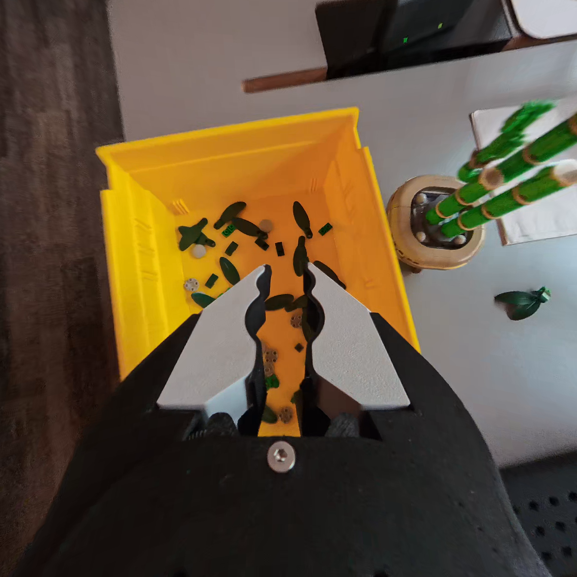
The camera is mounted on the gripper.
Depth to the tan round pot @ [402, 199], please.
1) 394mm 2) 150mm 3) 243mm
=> 3
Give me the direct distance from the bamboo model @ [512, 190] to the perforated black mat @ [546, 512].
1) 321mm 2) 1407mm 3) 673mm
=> 1
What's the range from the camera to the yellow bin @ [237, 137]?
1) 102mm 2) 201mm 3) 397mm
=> 2
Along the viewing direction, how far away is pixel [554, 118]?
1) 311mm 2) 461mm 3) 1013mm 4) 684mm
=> 1
